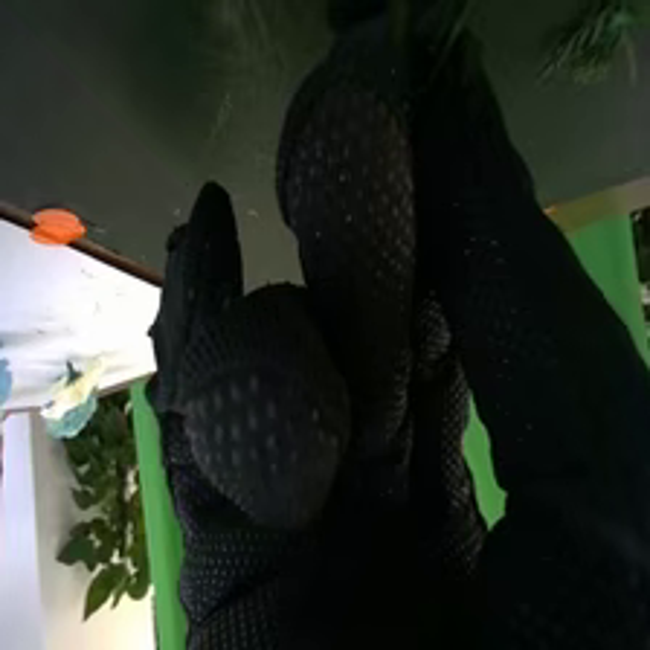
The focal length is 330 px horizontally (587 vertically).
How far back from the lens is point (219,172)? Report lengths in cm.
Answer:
12.3 cm
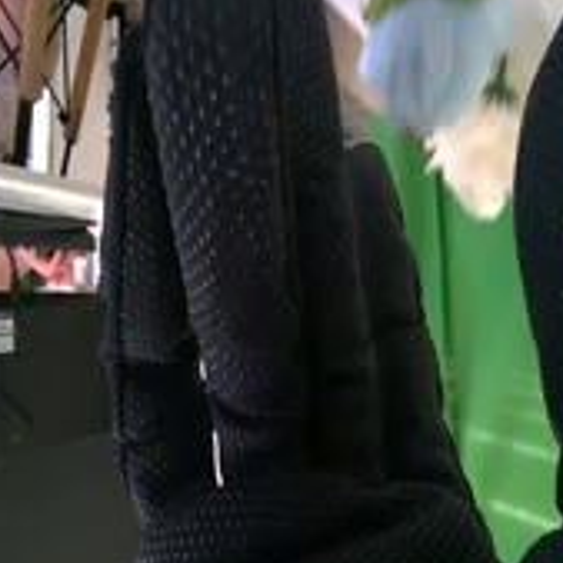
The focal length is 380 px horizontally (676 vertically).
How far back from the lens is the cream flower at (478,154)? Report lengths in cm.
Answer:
17.2 cm
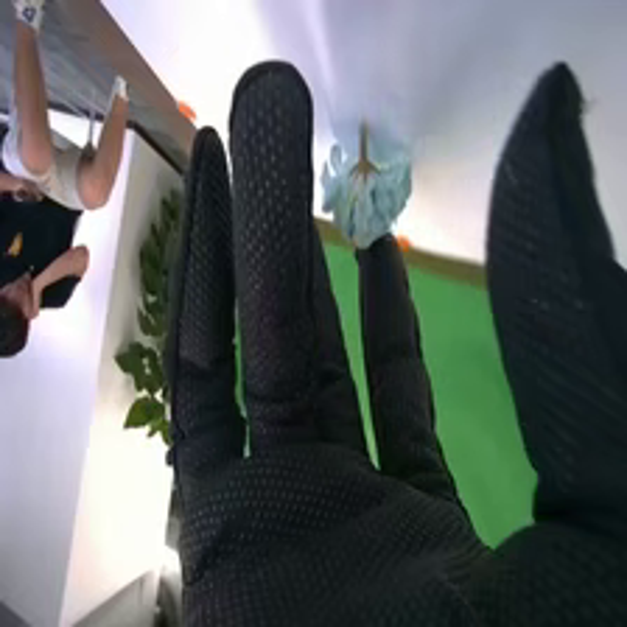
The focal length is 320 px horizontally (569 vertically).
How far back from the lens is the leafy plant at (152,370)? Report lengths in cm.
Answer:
278.7 cm
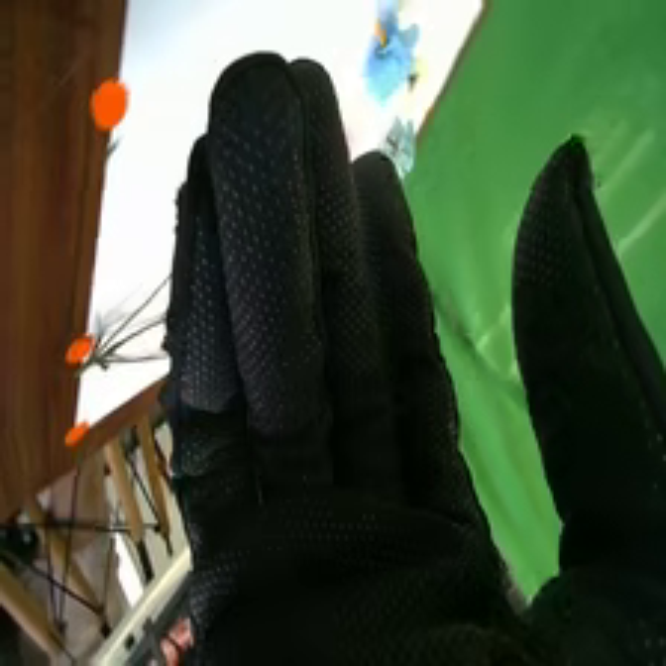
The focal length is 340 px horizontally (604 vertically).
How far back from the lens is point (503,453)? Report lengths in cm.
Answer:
139.2 cm
